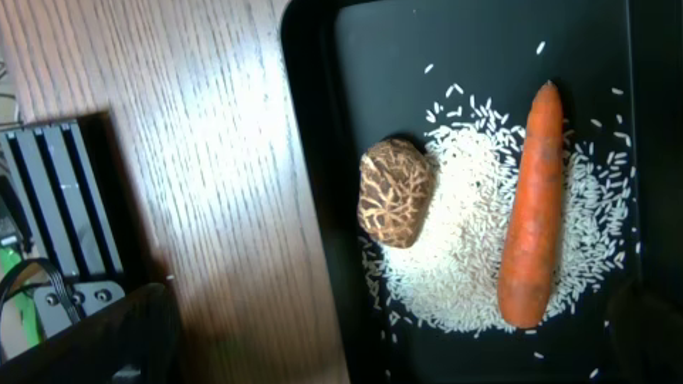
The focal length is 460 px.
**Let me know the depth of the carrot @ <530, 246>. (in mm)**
About 251 millimetres.

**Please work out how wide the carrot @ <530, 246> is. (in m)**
About 0.025 metres.

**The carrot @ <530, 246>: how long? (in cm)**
About 13.3 centimetres.

